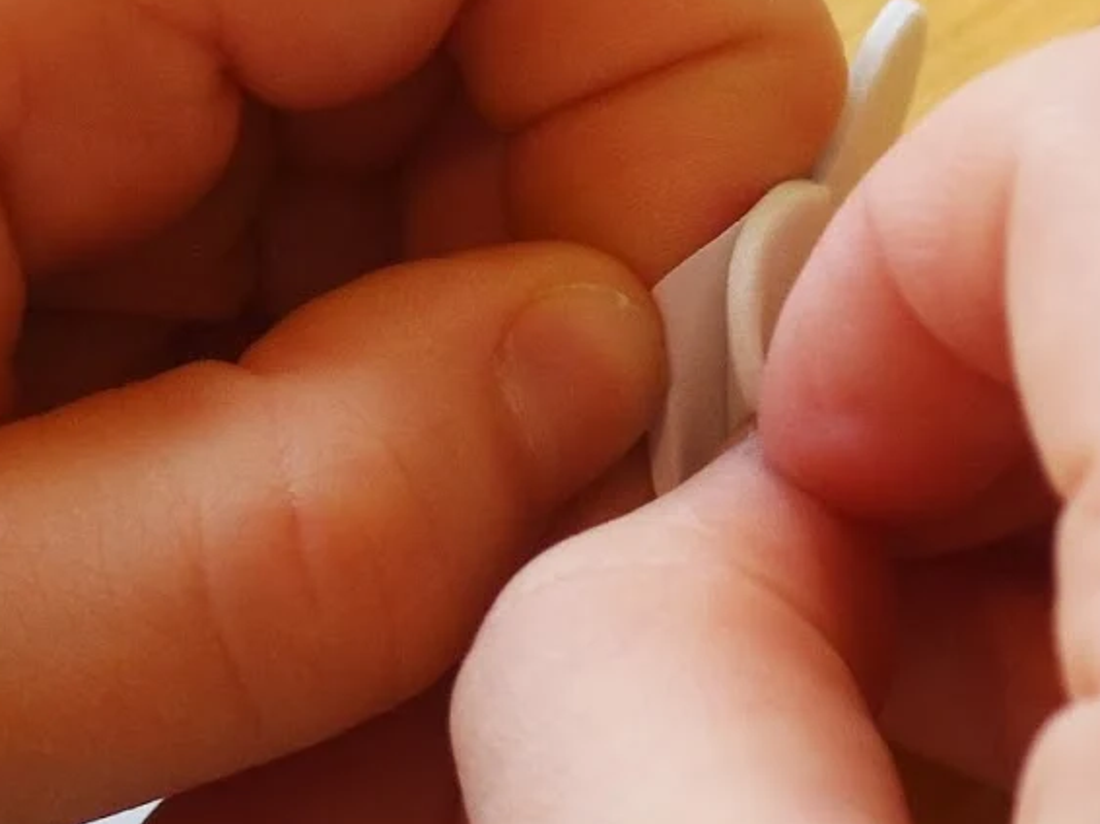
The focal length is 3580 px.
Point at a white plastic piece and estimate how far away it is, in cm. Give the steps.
Location: (772, 259)
Edges: (653, 471), (914, 4)
Size in the image = sqrt((914 - 653)**2 + (471 - 4)**2) = 535 px
Actual size ~ 2.6 cm
Distance from the camera = focal length * actual size / size in the image = 3580 * 2.6 / 535 = 17.4 cm
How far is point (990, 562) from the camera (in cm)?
17.8
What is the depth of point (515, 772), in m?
0.15
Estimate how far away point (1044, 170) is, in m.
0.14
